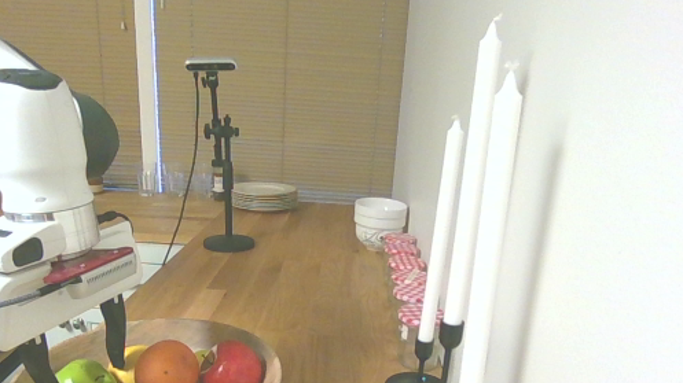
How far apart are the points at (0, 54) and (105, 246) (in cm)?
29.3
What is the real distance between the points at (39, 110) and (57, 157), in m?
0.044
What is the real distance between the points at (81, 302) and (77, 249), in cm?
7.3
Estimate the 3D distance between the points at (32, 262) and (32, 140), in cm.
11.7
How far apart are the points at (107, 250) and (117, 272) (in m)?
0.030
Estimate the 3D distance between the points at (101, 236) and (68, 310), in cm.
8.9
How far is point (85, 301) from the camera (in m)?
0.601
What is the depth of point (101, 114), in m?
0.634
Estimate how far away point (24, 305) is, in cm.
53.5
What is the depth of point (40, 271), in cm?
54.1
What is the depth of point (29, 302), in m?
0.540
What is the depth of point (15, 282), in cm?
52.3
